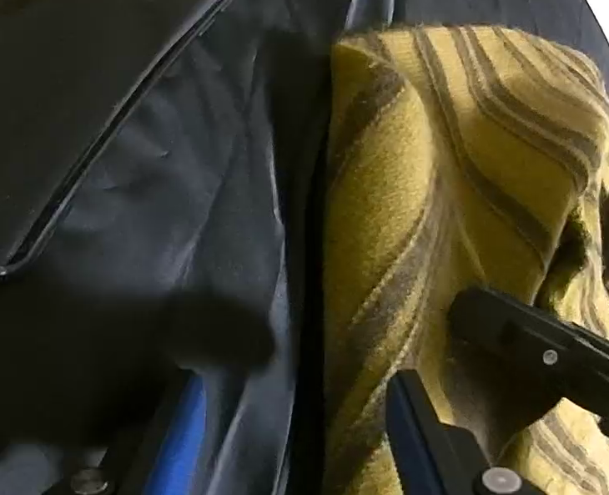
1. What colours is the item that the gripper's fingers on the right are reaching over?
It is yellow with brownish-grey stripes.
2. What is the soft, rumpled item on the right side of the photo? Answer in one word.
Cloth
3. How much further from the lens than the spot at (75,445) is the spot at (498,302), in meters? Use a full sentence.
The difference in camera distance, the spot at (498,302) minus the spot at (75,445), is 0.062 meters.
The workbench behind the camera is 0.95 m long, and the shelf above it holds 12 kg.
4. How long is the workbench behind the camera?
The workbench is 0.95 m long.
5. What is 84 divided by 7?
It is 12.
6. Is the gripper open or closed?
The gripper is open, with its fingers spread apart.
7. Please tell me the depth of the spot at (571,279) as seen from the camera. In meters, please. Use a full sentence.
Seen from the camera, the spot at (571,279) lies at a depth of 0.255 meters.
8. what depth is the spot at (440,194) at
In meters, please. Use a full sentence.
From the lens, the spot at (440,194) is about 0.176 meters away.
